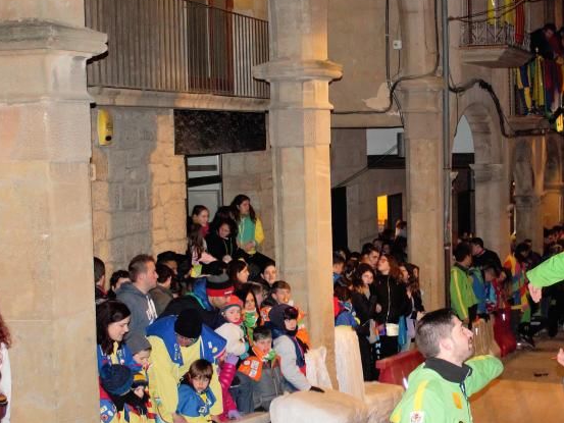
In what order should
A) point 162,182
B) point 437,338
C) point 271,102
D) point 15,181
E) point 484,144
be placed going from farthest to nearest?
point 484,144, point 162,182, point 271,102, point 15,181, point 437,338

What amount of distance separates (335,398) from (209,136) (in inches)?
265

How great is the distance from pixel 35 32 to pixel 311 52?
499cm

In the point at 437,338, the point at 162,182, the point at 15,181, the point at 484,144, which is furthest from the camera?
the point at 484,144

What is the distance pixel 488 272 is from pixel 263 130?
14.2 ft

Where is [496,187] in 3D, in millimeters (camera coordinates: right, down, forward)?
(4638, -531, 22491)

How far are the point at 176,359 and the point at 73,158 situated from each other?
188 centimetres

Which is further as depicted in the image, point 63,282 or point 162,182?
point 162,182

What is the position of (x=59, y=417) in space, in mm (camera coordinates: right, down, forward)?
(-1564, 1454, 7539)

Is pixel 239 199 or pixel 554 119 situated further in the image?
pixel 554 119

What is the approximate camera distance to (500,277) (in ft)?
55.4

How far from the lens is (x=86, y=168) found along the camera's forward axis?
25.4ft

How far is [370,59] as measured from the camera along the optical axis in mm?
18775

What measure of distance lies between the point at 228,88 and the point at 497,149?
7.76 m

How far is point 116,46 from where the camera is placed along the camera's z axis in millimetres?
13312

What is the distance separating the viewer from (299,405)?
9366 millimetres

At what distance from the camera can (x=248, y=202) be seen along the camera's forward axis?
15.5 meters

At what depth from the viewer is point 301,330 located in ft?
34.8

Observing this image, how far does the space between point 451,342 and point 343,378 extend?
20.9ft

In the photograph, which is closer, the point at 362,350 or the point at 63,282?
the point at 63,282

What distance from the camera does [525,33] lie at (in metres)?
22.4

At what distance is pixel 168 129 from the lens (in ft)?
48.1

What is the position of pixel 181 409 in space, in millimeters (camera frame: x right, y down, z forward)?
(-803, 1580, 8463)
